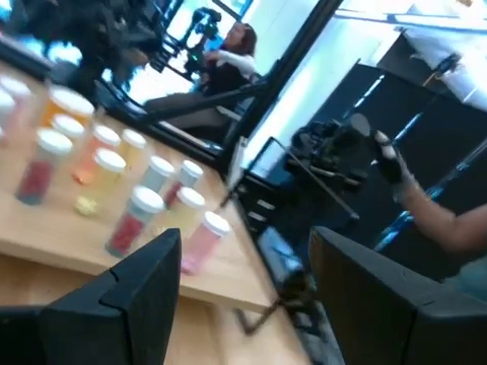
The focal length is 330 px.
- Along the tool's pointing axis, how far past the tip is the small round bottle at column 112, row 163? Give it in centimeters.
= 17.1
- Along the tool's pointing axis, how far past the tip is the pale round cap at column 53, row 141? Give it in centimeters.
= 15.3
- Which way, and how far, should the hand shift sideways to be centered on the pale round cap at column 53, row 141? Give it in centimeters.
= 13.6 to the left
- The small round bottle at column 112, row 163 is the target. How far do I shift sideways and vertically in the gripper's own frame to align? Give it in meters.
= 0.098 to the left, then 0.022 down
